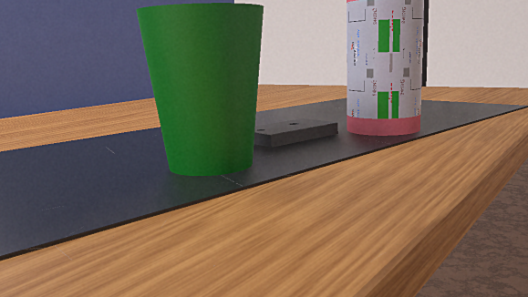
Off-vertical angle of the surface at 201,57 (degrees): 7 degrees
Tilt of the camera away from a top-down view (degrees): 79 degrees
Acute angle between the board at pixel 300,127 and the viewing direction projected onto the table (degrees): 50 degrees
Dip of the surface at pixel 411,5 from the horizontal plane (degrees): 90 degrees
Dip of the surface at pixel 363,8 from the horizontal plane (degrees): 90 degrees
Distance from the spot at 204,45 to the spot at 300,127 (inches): 6 inches
